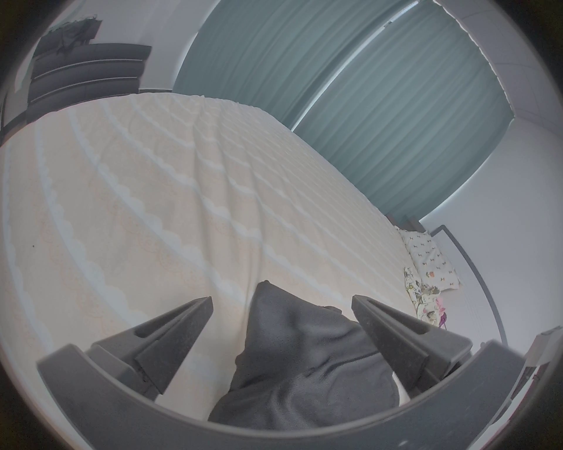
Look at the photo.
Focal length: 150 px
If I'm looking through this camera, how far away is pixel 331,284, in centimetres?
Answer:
Roughly 23.9 cm.
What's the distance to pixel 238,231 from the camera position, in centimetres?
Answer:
Roughly 19.1 cm.
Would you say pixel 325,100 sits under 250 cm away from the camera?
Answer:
Yes.
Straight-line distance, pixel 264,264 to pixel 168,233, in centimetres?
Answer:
Roughly 11.5 cm.
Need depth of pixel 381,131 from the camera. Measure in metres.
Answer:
Roughly 1.110 m.
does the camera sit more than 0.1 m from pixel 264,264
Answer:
Yes.
